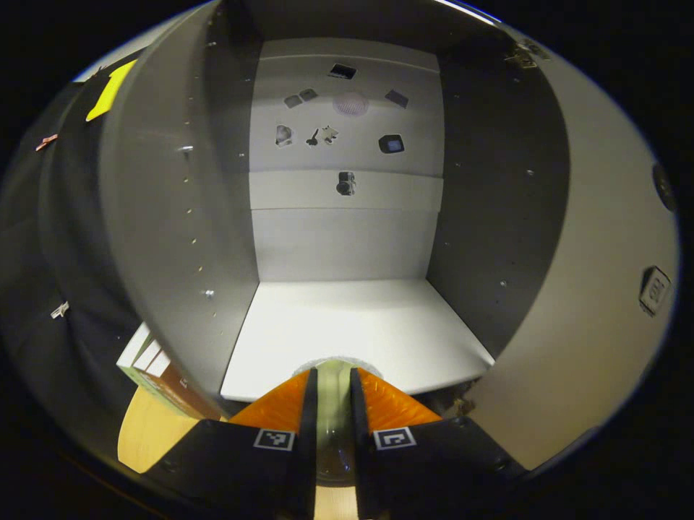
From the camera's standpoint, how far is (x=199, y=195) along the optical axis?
0.629 ft

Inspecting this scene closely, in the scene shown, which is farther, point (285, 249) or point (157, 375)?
point (285, 249)

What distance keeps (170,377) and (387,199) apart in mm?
537

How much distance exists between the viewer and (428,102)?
1.081 ft

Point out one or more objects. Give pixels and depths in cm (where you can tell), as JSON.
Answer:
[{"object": "open cabinet", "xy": [347, 325], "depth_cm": 33.3}, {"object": "opened door", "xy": [593, 289]}]

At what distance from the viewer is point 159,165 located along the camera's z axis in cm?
11.7

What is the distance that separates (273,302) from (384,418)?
1.121ft

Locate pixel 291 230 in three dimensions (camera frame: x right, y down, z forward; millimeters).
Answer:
(-102, -64, 416)

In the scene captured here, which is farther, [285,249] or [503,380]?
[285,249]

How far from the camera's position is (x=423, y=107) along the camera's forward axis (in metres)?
0.335

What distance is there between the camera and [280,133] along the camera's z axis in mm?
338

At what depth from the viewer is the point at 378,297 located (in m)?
0.417

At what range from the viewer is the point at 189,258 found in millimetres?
179

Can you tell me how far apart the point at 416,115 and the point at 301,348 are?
48.6 centimetres

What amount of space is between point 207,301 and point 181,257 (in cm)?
7.0

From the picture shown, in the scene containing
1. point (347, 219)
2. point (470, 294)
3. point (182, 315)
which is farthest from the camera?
point (347, 219)

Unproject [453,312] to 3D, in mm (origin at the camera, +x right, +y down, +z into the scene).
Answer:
(190, 103, 369)

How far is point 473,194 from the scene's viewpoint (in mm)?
314
